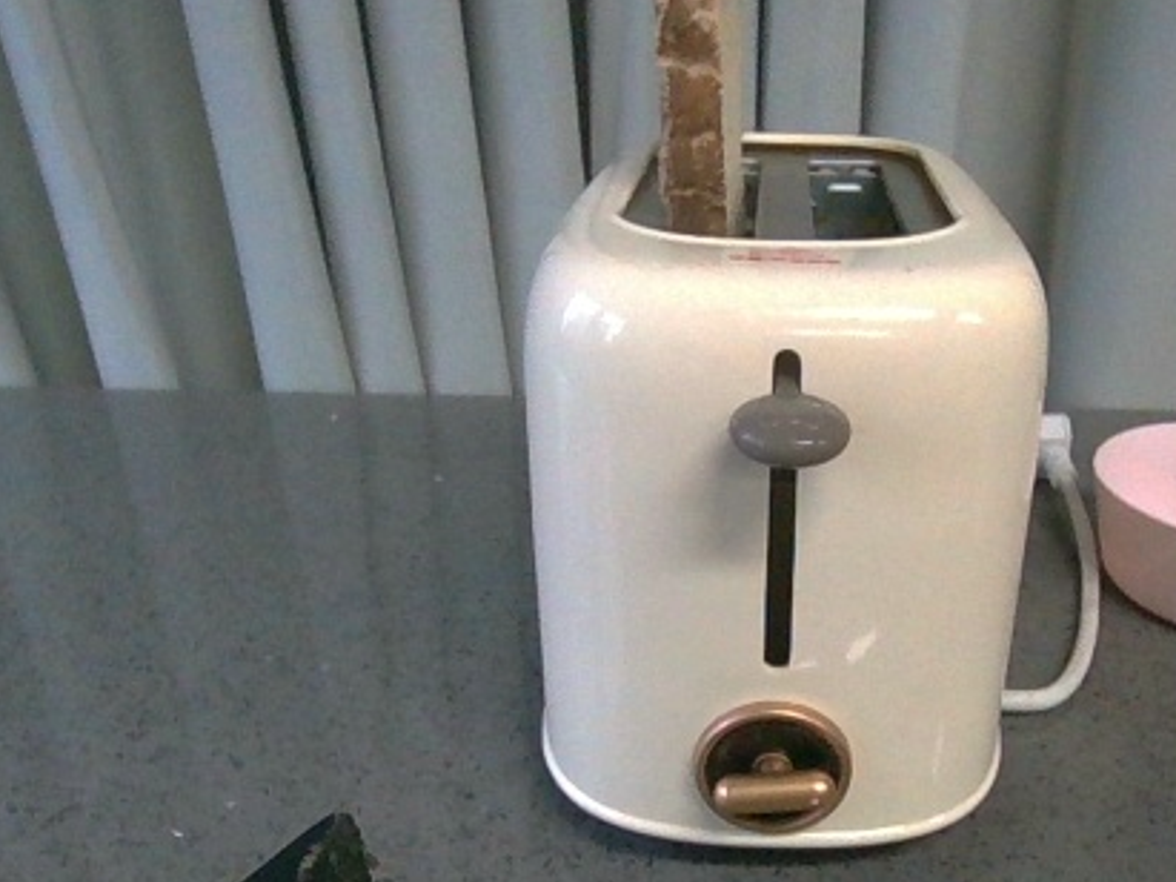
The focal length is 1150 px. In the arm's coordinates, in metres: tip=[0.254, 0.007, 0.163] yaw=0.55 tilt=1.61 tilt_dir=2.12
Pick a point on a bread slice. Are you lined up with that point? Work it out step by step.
Bread slice: at (696, 73)
Going straight down, the gripper lands: below the image
Error right in the image: about -0.017 m
Error up in the image: about 0.242 m
Image right, in the arm's axes = (cos(yaw), sin(yaw)) = (cos(0.55), sin(0.55)) = (0.853, 0.523)
Image up, in the arm's axes = (-sin(yaw), cos(yaw)) = (-0.523, 0.853)
Move = error right * image right + error up * image up = -0.017 * (0.853, 0.523) + 0.242 * (-0.523, 0.853) = (-0.141, 0.198) m
Target = tip + move = (0.254, 0.007) + (-0.141, 0.198) = (0.113, 0.205) m
Length of the move = sqrt((-0.141)^2 + 0.198^2) = 0.243 m
Lined up (within 0.02 m)? 0.243 >= 0.02, so no
